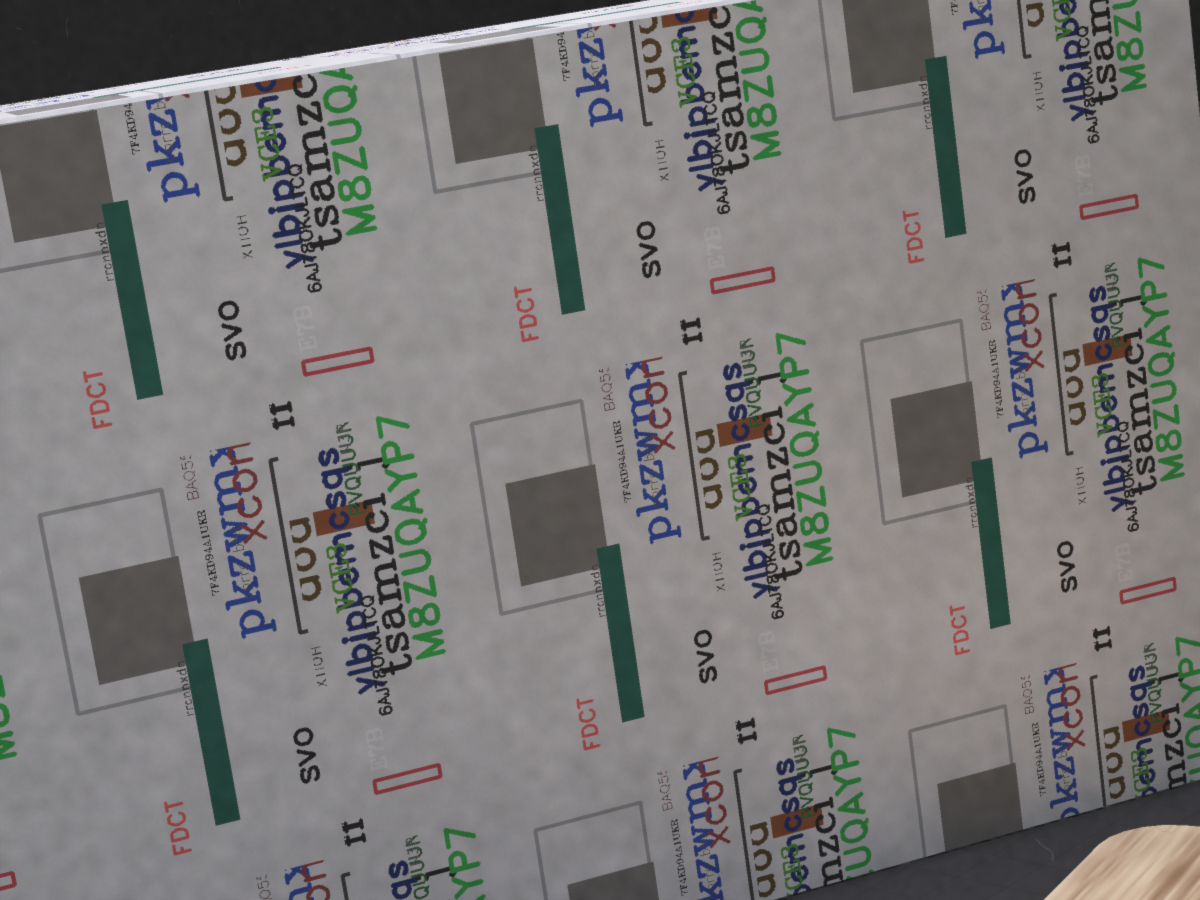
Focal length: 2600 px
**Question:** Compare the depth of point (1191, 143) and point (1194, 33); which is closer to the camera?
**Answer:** point (1191, 143)

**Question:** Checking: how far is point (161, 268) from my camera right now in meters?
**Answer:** 0.482 m

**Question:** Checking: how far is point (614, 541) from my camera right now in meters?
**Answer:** 0.521 m

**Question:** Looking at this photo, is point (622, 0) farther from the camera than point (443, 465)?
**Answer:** yes

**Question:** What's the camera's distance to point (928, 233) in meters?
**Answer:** 0.535 m

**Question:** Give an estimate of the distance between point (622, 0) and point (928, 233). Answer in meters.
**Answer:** 0.302 m

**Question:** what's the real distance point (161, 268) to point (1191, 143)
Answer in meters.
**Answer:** 0.221 m

